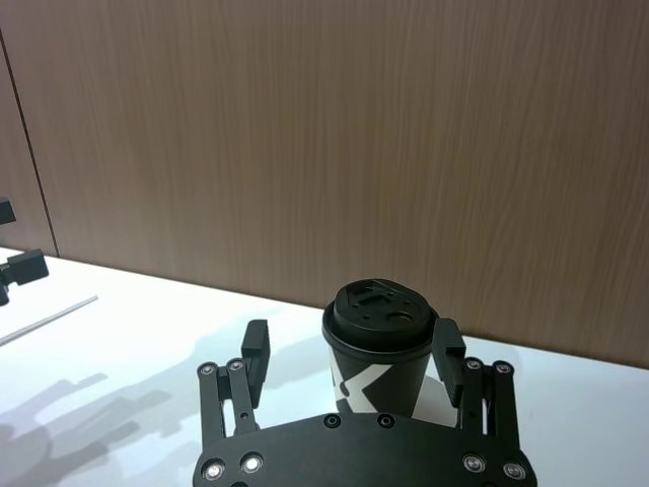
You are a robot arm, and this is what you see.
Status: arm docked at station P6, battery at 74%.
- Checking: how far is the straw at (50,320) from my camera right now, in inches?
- about 18.6 inches
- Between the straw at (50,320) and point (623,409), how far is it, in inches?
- about 24.0 inches
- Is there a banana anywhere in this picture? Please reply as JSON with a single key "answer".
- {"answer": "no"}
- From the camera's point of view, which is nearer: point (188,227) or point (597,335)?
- point (597,335)
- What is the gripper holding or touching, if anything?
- Possibly touching the lidded cup's right side
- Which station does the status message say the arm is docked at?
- Station P6
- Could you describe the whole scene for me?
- A black robot gripper reaches over a white tabletop, with a lidded black and white paper cup between its open fingers. A thin pale stick lies on the left, near part of another dark mechanical device at the edge. A brown wood-grain panel stands behind the table.
